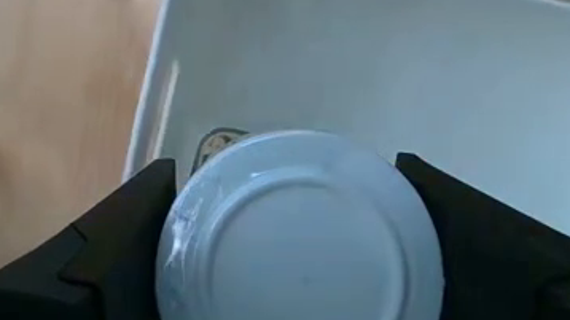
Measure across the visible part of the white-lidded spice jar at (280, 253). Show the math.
True size: about 4.2 cm
Edge pixels: (160, 253), (440, 253)
Size in the image = 440 - 160 = 280 px
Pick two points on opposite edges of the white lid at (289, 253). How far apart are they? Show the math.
True size: about 4.2 cm
Edge pixels: (160, 253), (440, 253)
Size in the image = 440 - 160 = 280 px
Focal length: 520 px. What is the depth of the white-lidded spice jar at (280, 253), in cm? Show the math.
Distance = focal length * true size / size in the image = 520 * 4.2 / 280 = 7.8 cm
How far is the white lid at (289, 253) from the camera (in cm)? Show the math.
Distance = focal length * true size / size in the image = 520 * 4.2 / 280 = 7.8 cm
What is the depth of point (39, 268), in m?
0.061
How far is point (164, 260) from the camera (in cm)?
7.9
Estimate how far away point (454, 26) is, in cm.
18.5
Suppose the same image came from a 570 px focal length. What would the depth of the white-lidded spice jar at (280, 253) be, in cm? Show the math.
Distance = focal length * true size / size in the image = 570 * 4.2 / 280 = 8.6 cm
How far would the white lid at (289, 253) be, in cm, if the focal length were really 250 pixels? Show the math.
Distance = focal length * true size / size in the image = 250 * 4.2 / 280 = 3.8 cm
